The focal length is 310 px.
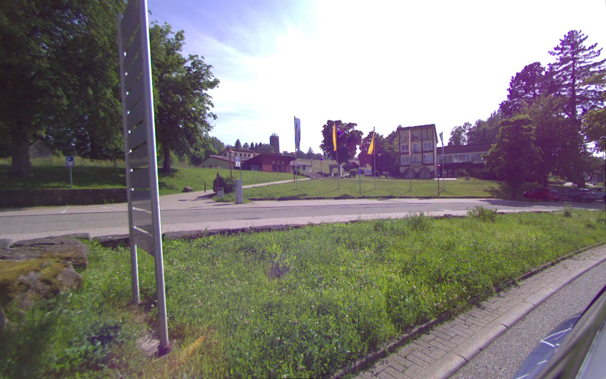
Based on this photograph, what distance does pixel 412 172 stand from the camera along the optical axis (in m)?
78.5

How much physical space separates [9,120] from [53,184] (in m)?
4.36

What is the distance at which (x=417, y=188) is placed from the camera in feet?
124

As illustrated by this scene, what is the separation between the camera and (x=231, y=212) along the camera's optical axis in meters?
15.8

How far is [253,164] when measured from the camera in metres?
74.6

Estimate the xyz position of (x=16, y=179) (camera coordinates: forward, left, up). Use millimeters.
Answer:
(18844, 16987, 374)

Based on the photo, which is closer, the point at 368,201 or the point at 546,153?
the point at 368,201

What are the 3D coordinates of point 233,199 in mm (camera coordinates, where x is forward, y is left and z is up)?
(21930, 4560, -925)

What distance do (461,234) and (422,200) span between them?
22.9 meters

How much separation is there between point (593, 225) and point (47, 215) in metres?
20.0

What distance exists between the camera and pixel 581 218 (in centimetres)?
1123

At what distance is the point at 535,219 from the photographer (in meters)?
10.0

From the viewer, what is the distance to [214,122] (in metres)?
30.0

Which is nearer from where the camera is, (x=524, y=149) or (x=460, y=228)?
(x=460, y=228)

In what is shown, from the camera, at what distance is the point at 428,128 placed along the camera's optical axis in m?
75.4

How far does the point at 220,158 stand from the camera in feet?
241

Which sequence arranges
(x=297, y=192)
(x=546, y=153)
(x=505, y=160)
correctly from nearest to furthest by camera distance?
(x=297, y=192) < (x=505, y=160) < (x=546, y=153)

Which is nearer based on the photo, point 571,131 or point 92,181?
point 92,181

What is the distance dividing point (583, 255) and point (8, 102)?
25037 millimetres

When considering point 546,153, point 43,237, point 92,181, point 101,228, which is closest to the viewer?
point 43,237

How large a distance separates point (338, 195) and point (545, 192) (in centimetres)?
2337

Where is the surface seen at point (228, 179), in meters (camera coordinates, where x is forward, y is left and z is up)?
(25.09, 5.68, 0.53)

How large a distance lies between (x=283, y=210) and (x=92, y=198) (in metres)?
11.9
